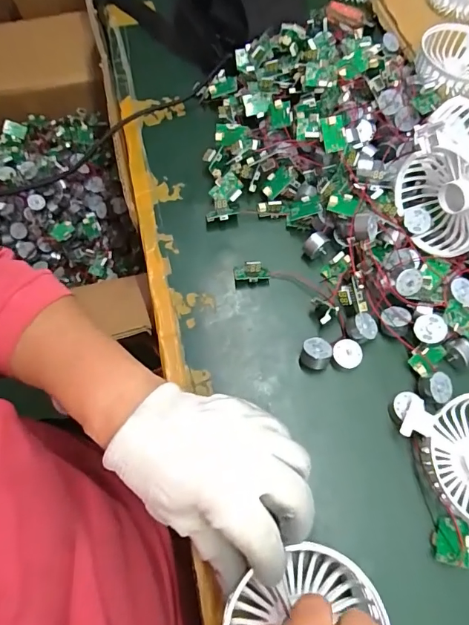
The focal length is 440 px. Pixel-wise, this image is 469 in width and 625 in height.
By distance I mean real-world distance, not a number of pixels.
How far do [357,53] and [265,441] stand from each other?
1.222 ft

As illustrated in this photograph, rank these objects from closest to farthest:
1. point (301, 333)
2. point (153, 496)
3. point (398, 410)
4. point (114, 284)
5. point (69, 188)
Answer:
point (153, 496)
point (398, 410)
point (301, 333)
point (114, 284)
point (69, 188)

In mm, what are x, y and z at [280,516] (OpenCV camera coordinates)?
(24, 105, 236)

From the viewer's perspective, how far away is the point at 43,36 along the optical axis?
0.678 metres

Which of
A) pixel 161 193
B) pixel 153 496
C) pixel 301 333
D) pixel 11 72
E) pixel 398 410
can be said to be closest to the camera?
pixel 153 496

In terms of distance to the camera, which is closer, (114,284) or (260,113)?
(260,113)

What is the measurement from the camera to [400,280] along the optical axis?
347mm

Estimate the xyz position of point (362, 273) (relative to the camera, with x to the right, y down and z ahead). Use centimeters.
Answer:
(11.1, -3.4, 37.4)

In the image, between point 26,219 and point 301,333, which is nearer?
point 301,333

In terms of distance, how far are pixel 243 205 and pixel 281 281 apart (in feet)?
0.271

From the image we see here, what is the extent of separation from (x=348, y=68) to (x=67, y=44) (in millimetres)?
509

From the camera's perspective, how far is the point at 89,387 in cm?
27.6

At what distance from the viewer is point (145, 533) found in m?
0.396

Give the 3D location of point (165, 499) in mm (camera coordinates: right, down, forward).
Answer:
(-35, 94, 233)

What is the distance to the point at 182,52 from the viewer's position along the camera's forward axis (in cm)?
51.8

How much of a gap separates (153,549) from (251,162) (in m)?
0.353

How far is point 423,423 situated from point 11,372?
29.1cm

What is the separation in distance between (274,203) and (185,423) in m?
0.230

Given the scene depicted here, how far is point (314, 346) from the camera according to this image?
343 millimetres

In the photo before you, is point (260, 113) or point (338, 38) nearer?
point (260, 113)

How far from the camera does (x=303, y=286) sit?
38.6cm

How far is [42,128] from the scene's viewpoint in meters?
0.672

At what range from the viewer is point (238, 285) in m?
0.385
